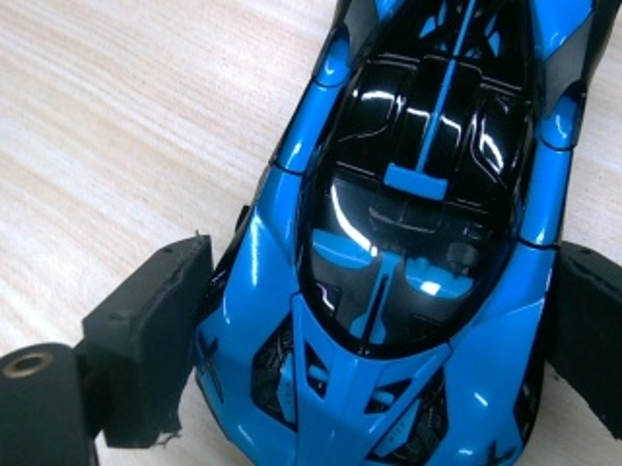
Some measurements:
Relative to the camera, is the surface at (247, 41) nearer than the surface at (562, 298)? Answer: nope
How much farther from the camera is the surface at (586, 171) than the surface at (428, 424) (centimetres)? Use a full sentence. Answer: The difference in camera distance, the surface at (586, 171) minus the surface at (428, 424), is 4.0 cm.
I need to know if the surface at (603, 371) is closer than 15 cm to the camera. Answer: yep
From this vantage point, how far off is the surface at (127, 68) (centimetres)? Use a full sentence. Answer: The distance between the lens and the surface at (127, 68) is 13.9 cm.
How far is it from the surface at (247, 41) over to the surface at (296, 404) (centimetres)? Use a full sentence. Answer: The actual distance between the surface at (247, 41) and the surface at (296, 404) is close to 11.3 cm.
